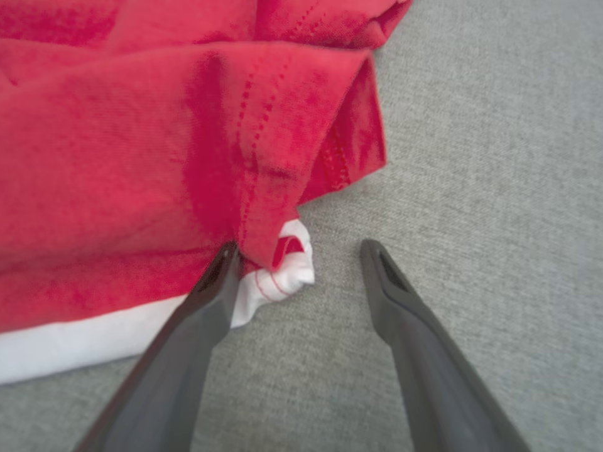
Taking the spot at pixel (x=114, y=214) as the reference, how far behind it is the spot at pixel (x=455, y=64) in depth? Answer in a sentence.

The spot at pixel (x=455, y=64) sits 65 mm further back.

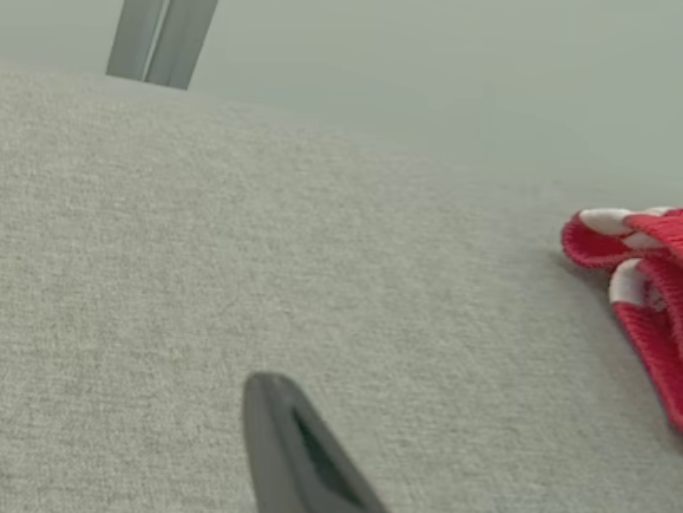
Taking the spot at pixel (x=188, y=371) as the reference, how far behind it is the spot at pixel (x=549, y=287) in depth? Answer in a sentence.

The spot at pixel (x=549, y=287) sits 130 mm further back.

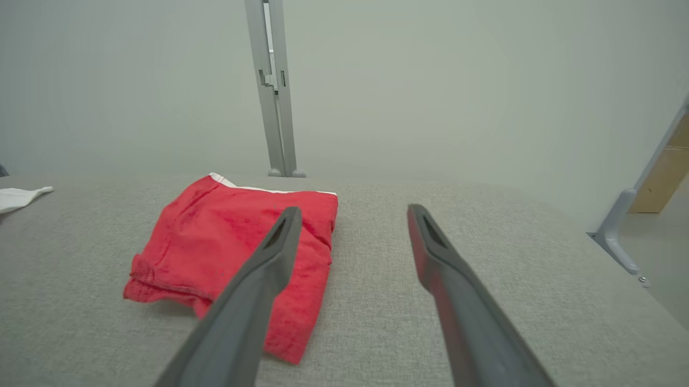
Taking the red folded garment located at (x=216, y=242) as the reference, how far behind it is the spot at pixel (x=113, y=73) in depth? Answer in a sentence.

The spot at pixel (x=113, y=73) sits 424 mm further back.

